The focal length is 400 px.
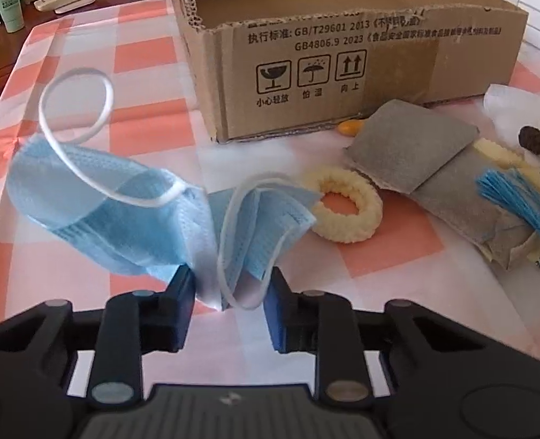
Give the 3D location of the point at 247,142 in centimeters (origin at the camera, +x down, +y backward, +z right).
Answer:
(-4.8, -24.3, -1.4)

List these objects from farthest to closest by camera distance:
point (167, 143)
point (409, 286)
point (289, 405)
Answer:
point (167, 143), point (409, 286), point (289, 405)

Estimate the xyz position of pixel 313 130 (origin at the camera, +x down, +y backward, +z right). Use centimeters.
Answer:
(-5.7, -25.0, 2.8)

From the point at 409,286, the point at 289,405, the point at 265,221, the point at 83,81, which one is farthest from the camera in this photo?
the point at 83,81

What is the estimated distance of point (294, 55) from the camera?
20.3 cm

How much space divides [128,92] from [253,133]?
0.113m

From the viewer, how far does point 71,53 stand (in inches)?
12.60

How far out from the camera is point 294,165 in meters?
0.231

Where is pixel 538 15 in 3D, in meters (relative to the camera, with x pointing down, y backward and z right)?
(-0.249, -0.379, 0.362)

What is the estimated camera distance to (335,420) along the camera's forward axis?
56 mm

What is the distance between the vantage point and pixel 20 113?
9.88 inches

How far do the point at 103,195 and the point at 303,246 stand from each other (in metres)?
0.102

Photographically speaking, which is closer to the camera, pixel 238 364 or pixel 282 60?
pixel 238 364

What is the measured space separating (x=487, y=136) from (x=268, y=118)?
0.162 metres

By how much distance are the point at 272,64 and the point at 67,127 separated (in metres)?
0.150

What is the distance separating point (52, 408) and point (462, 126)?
24.9cm

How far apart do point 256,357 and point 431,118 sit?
0.570 ft

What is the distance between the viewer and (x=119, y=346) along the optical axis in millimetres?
74

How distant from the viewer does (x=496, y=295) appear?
176mm

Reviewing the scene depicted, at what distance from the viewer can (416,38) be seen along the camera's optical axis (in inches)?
8.60

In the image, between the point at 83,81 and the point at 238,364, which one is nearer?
the point at 238,364

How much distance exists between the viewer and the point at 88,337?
89 mm

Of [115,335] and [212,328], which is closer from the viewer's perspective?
[115,335]
